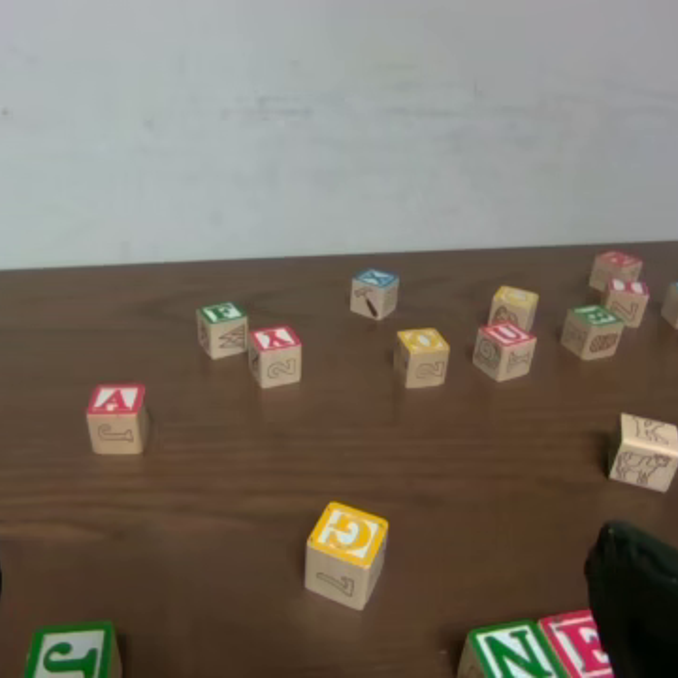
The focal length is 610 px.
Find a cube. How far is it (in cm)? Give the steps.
Position in the image: (646, 458)
Edges: (639, 484), (655, 420)
Span in the image = sqrt((655 - 639)**2 + (484 - 420)**2) = 66 px
Physical span ~ 3.7 cm
Distance = focal length * physical span / span in the image = 610 * 3.7 / 66 = 34.2 cm
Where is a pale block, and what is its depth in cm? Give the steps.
Position in the image: (503, 351)
Edges: (474, 344), (531, 359)
Span in the image = sqrt((531 - 474)**2 + (359 - 344)**2) = 59 px
Physical span ~ 4.0 cm
Distance = focal length * physical span / span in the image = 610 * 4.0 / 59 = 41.4 cm
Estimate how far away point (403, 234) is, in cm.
63.5
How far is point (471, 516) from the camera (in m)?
0.328
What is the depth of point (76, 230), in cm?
58.8
